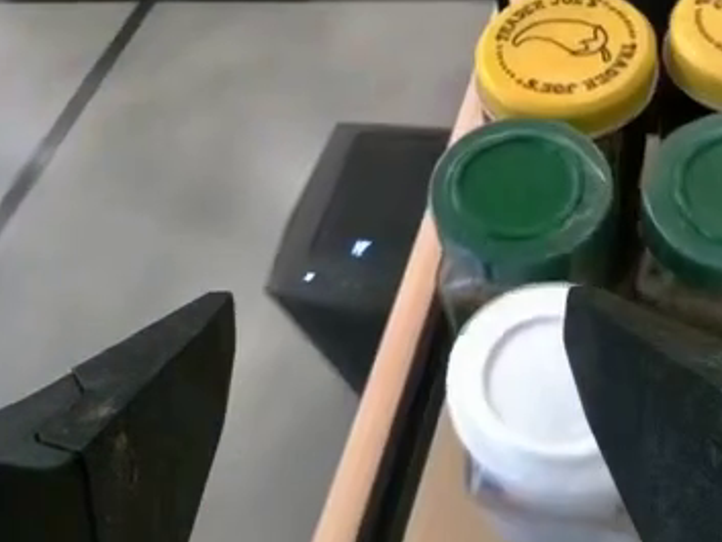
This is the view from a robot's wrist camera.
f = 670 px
In the camera frame, which vertical direction should the end effector take to move toward the white-lidded jar at (540,485): up or down?
down
which way from the white-lidded jar at (540,485) is the gripper in the image, left or right?
left
Is the gripper currently left of the green-lidded jar at (524,174)?
yes
With respect to the picture, does the white-lidded jar at (540,485) head down or up to reach the green-lidded jar at (524,174)?
up
